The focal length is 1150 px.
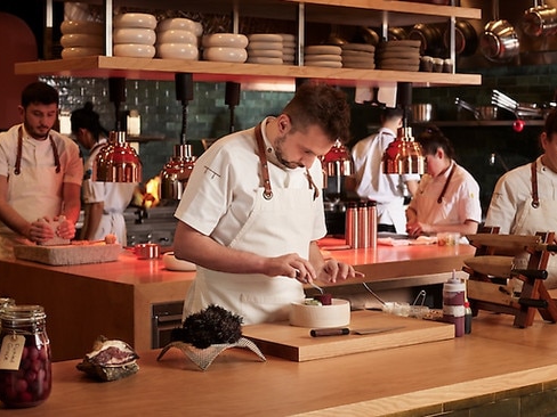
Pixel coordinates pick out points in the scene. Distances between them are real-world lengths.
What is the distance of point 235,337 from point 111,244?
279 centimetres

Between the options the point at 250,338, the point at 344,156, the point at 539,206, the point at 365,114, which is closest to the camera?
the point at 250,338

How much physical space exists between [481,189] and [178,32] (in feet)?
18.2

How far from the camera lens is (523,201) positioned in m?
5.59

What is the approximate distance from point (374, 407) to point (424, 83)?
167 inches

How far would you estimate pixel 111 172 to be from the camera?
18.9ft

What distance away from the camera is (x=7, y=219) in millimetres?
6527

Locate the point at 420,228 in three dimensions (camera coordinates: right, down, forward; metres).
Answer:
(0.92, 0.13, 7.48)

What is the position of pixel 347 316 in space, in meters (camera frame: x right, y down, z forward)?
(0.24, 0.37, 3.95)

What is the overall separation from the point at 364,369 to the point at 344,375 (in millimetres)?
110

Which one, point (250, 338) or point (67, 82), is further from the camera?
point (67, 82)

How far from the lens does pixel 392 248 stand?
7.00m

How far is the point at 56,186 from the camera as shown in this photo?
6.85 meters

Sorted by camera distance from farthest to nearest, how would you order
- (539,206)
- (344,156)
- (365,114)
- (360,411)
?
(365,114), (344,156), (539,206), (360,411)

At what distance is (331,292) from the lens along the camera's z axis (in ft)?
19.4

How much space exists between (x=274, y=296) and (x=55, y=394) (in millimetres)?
1402

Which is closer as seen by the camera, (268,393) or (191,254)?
(268,393)

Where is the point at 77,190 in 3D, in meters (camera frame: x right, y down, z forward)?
(-1.22, -0.11, 6.92)

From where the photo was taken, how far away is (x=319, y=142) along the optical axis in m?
4.08

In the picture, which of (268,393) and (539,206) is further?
(539,206)

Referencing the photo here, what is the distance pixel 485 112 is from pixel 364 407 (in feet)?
23.7

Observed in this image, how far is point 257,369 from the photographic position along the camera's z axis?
11.4ft

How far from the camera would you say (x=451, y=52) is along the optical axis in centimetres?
720
